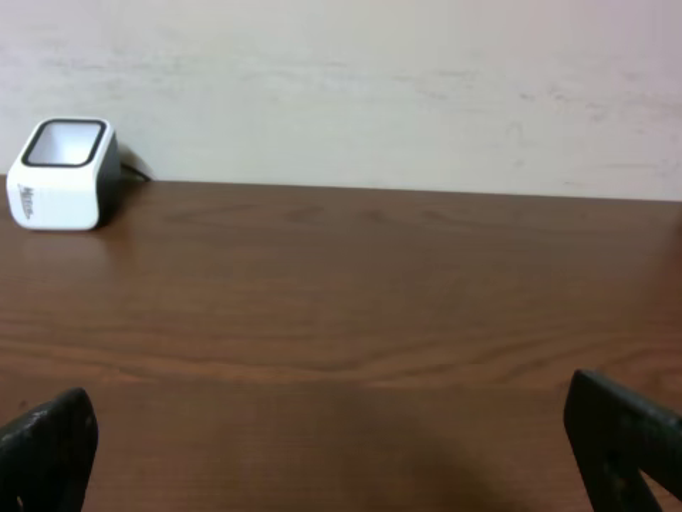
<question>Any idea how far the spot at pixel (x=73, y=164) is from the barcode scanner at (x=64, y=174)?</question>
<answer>14 mm.</answer>
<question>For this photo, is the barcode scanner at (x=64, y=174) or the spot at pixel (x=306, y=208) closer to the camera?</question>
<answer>The barcode scanner at (x=64, y=174).</answer>
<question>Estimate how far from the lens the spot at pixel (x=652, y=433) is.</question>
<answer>72 mm.</answer>
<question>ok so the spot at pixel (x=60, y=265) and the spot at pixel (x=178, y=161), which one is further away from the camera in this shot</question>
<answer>The spot at pixel (x=178, y=161).</answer>
